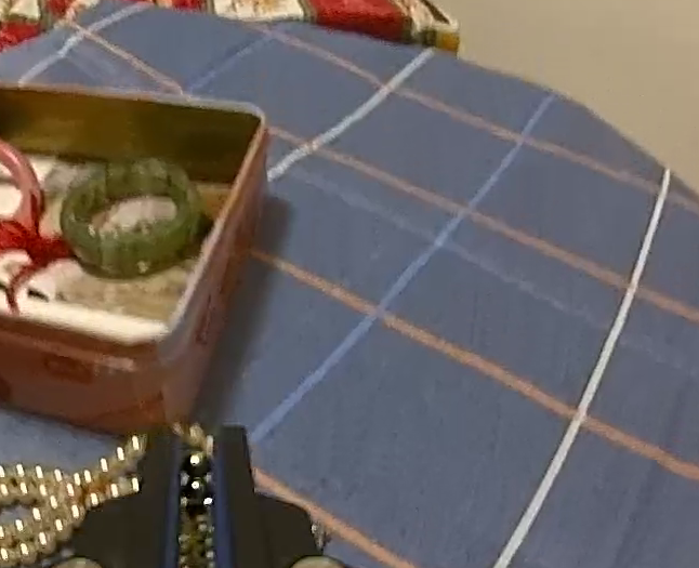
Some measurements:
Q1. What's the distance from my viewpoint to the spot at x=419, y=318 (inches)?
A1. roughly 10.8 inches

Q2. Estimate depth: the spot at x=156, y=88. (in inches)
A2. roughly 15.2 inches

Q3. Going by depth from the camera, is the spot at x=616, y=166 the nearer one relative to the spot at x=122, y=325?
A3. no

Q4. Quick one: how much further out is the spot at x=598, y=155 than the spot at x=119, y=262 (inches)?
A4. roughly 5.0 inches

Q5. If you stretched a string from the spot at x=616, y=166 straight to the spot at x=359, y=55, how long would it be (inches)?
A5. roughly 7.3 inches

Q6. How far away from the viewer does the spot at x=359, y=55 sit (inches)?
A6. roughly 17.3 inches

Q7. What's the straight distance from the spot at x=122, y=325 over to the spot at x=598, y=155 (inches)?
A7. roughly 11.7 inches

